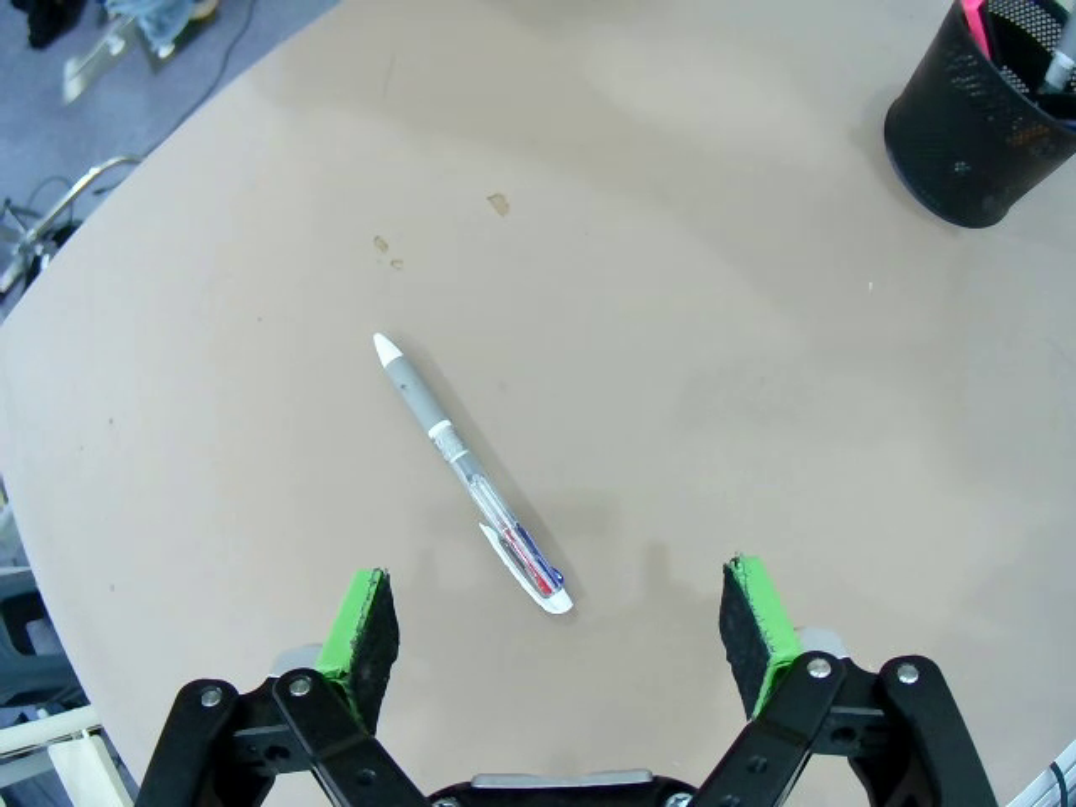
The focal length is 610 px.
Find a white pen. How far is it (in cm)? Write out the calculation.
Location: (468, 479)
Endpoints: (374, 346), (563, 612)
Size in pixels = √((563 − 374)² + (612 − 346)²) = 326 px
Actual size ≈ 13.6 cm
Depth = focal length × actual size / size in pixels = 610 × 13.6 / 326 = 25.4 cm
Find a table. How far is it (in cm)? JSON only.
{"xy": [706, 337], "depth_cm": 24.3}
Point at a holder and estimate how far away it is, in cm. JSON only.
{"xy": [979, 105], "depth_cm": 16.3}
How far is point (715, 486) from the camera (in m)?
0.237
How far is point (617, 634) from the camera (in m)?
0.236
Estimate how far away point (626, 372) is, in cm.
24.7
